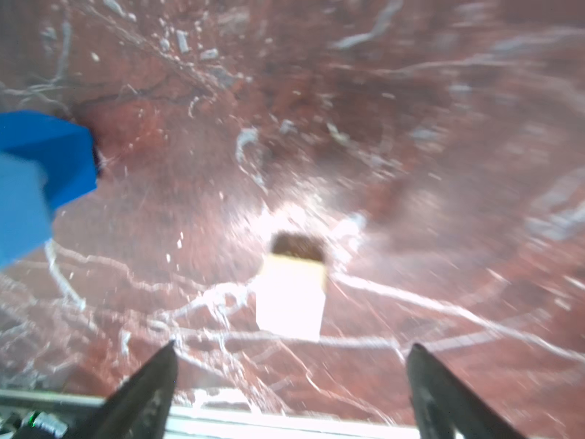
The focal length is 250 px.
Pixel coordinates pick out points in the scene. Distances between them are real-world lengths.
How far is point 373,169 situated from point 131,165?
0.409 feet

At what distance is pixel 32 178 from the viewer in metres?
0.09

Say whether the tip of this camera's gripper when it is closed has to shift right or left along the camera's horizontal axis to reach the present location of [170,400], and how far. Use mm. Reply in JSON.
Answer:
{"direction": "left", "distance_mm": 45}

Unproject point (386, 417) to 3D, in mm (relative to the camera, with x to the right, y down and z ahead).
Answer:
(72, 141, 191)

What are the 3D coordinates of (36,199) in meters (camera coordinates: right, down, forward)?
(-0.096, -0.007, 0.091)

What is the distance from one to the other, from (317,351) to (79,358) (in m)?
0.24

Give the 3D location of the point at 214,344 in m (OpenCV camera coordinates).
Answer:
(-0.060, 0.089, 0.189)

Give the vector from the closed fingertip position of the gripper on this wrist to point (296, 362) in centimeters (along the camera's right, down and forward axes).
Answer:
(0.3, 4.8, 8.5)

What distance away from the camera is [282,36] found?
9.4 cm

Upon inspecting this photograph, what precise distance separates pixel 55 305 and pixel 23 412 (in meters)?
0.22

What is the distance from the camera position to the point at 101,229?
0.514 ft

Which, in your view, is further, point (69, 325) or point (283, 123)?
point (69, 325)

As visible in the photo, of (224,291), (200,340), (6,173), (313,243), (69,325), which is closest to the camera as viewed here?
(6,173)

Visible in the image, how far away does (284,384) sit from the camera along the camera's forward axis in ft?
0.64

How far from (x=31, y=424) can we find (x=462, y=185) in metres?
0.47

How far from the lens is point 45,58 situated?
0.373ft

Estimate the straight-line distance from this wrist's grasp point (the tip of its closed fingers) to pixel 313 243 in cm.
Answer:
5.4

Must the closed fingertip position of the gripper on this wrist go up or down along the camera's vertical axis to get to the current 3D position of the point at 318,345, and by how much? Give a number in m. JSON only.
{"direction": "down", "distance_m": 0.030}

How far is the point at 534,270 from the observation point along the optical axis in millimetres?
118

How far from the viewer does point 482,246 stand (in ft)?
0.39

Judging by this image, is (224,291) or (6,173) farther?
(224,291)

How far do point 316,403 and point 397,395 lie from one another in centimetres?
6.4

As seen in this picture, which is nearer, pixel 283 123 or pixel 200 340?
pixel 283 123

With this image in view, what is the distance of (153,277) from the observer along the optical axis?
168 millimetres

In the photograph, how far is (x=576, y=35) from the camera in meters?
0.08

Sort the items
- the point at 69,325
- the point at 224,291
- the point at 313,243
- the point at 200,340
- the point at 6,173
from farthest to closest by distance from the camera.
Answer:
the point at 69,325
the point at 200,340
the point at 224,291
the point at 313,243
the point at 6,173

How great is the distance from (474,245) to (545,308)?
5.3cm
